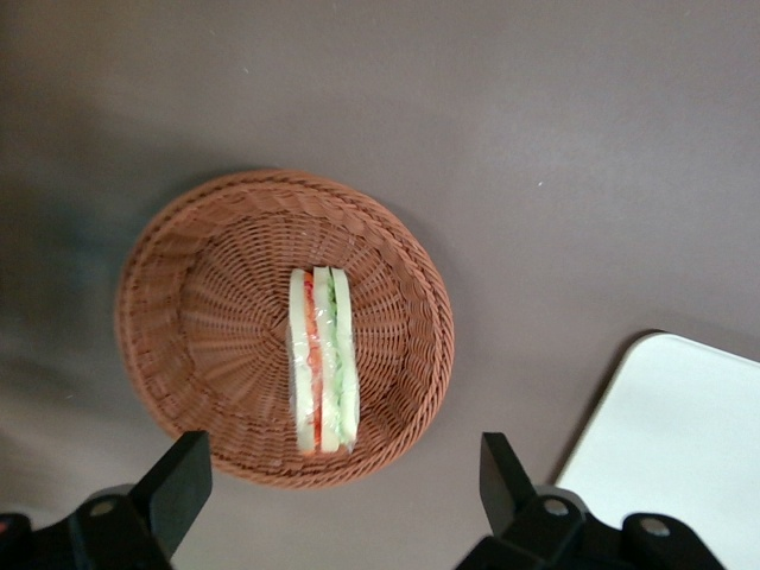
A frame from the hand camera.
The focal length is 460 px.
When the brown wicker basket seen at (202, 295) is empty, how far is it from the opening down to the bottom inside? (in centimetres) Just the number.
4.4
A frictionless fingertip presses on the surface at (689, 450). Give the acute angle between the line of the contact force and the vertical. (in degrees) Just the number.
1
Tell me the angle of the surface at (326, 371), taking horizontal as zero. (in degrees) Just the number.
42
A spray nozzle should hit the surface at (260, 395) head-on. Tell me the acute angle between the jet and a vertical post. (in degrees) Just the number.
4
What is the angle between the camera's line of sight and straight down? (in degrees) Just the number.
17
